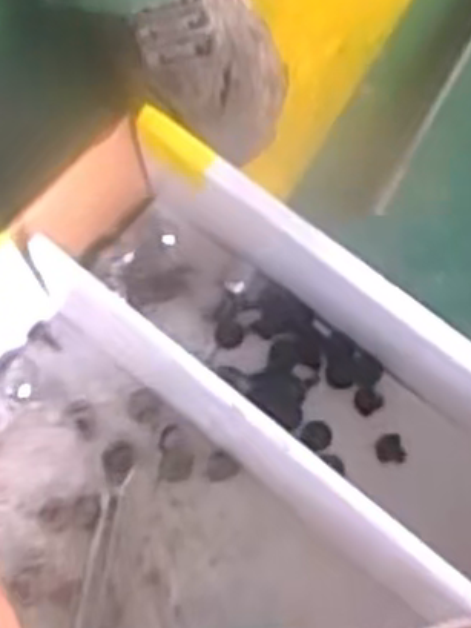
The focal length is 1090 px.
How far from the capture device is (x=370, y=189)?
73.1 cm

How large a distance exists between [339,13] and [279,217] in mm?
230

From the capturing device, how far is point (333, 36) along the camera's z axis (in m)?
0.778

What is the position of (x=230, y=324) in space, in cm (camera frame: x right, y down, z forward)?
(-0.3, 0.6, 70.6)

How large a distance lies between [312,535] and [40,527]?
16.2 cm

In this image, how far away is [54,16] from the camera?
2.463 ft

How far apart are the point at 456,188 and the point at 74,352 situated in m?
0.276

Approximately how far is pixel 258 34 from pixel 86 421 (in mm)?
289

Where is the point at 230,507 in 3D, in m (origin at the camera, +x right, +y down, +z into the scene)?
(-0.002, 0.114, 0.670)

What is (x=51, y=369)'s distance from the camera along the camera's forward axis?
27.40 inches

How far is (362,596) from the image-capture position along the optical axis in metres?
0.648

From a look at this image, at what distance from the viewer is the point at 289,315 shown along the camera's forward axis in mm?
696

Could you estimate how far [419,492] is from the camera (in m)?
0.658

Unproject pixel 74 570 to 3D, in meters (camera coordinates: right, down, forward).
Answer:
(-0.094, 0.149, 0.663)

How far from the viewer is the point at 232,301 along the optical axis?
708 millimetres

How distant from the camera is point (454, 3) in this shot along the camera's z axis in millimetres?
781

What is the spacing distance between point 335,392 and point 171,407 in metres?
0.102

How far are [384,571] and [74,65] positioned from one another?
38.9 cm
